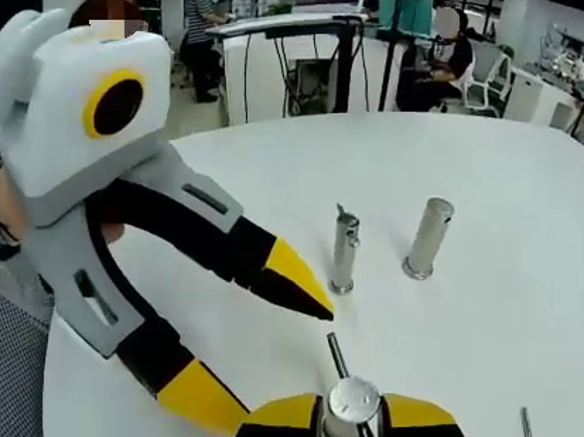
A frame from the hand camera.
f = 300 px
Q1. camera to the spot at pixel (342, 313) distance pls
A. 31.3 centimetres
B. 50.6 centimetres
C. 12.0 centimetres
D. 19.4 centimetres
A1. D.

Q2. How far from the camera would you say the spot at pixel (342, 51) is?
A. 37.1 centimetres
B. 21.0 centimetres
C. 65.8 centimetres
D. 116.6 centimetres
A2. C.

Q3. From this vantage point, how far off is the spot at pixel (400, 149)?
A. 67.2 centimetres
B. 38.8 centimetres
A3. B.

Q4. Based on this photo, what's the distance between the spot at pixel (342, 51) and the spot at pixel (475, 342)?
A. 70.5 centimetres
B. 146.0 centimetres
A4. A.

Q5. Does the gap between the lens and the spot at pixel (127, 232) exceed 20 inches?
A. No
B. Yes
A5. A.

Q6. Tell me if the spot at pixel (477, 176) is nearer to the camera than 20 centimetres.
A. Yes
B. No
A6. B.

